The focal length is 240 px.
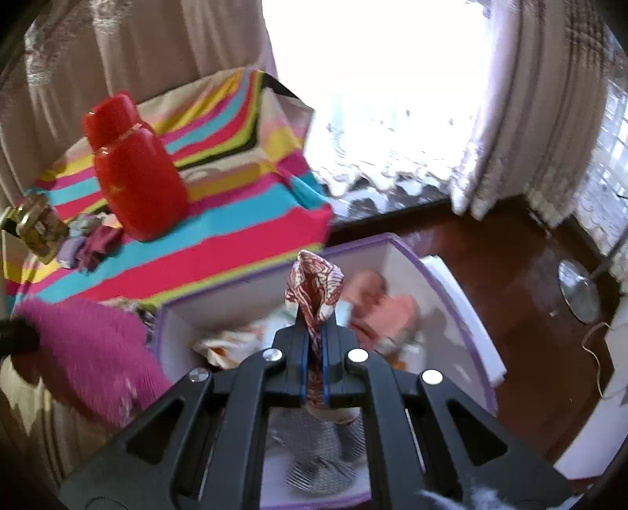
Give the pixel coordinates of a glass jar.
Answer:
[35, 228]

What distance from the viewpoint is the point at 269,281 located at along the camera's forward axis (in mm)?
270

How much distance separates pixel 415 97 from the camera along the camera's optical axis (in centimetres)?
76.5

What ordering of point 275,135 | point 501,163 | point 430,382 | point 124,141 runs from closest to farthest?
point 430,382, point 124,141, point 275,135, point 501,163

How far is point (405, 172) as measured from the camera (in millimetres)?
1054

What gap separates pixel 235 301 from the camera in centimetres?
27.1

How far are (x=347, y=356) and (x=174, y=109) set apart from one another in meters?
0.762

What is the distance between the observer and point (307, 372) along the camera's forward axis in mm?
73

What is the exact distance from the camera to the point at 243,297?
272 millimetres

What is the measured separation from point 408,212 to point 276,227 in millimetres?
1055

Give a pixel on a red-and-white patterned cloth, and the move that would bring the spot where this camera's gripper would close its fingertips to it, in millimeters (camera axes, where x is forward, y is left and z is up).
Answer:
[314,286], offset (-25, 2, 18)

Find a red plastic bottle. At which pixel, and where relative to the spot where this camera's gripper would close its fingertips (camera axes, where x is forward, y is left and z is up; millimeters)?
(137, 173), offset (121, 244, 132)

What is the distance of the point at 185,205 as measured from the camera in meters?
0.352

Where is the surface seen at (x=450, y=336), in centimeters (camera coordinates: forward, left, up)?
(21.9, -14.3, -9.9)

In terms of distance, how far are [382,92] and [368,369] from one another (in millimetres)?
906

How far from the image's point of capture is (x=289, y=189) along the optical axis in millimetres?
359

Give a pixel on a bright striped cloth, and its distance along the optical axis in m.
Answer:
(236,243), 0.305 m

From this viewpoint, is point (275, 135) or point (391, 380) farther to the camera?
point (275, 135)

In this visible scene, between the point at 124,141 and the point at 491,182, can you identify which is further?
the point at 491,182

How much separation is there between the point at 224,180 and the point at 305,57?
485 mm

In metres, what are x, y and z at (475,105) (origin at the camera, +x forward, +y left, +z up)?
(0.741, -0.673, 0.591)
